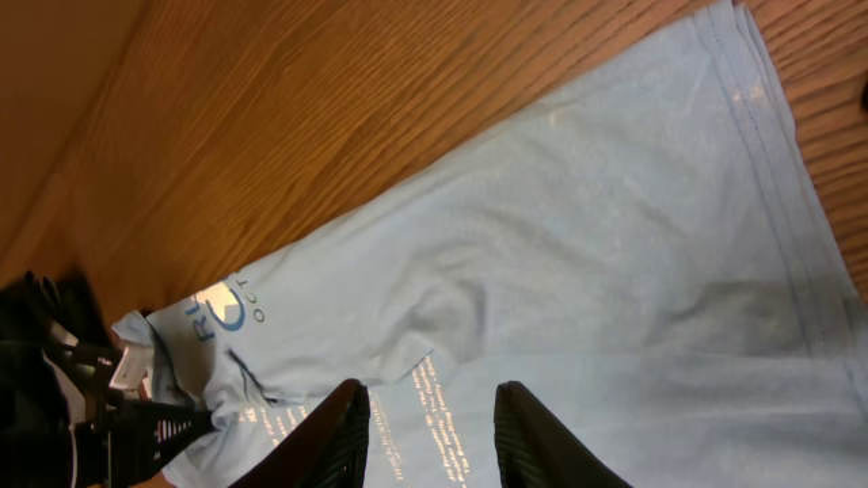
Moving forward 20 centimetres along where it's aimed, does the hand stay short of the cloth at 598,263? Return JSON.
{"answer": false}
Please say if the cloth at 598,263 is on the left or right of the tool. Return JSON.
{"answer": "right"}
